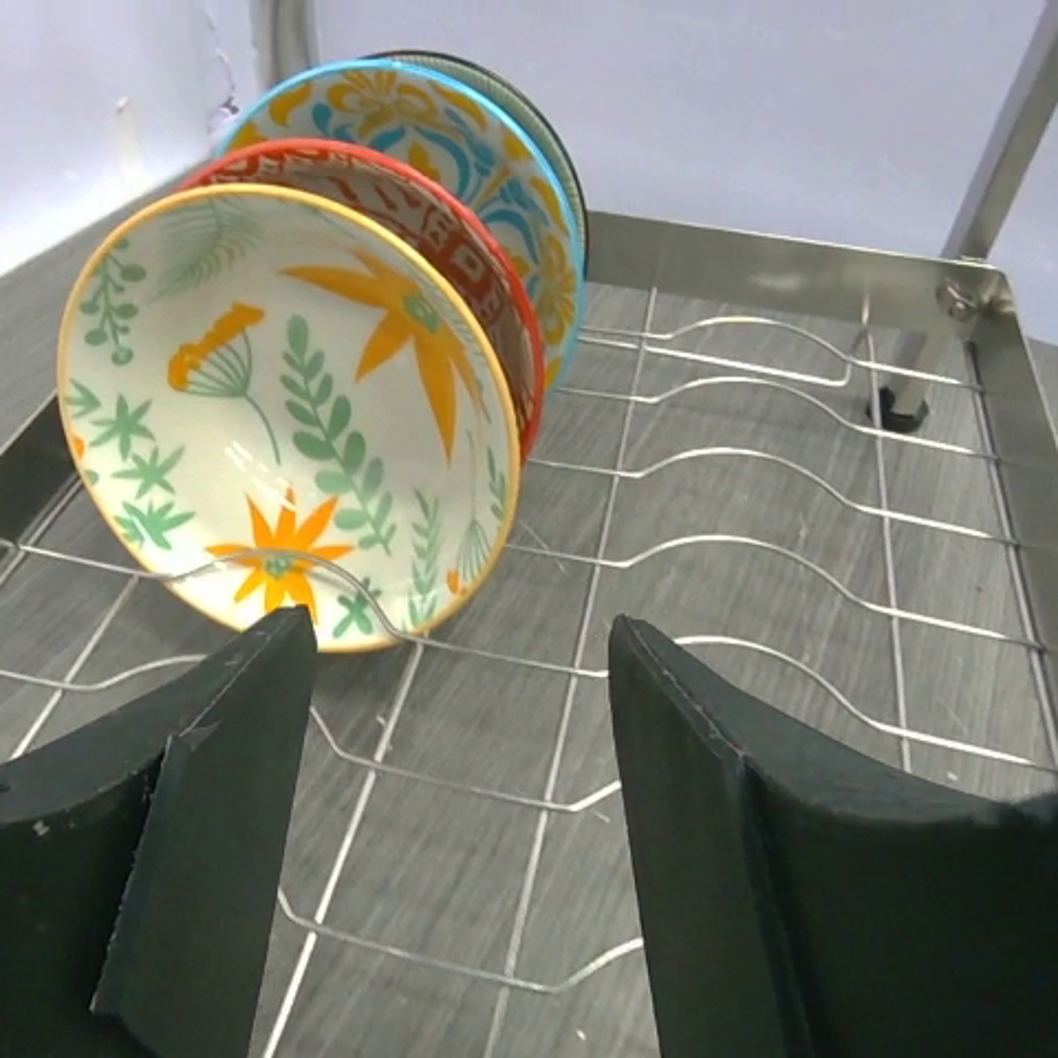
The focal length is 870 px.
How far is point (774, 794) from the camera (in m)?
0.073
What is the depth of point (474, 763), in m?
0.251
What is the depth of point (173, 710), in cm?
9.7
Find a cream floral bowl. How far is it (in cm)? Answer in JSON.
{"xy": [287, 408], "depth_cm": 24.2}
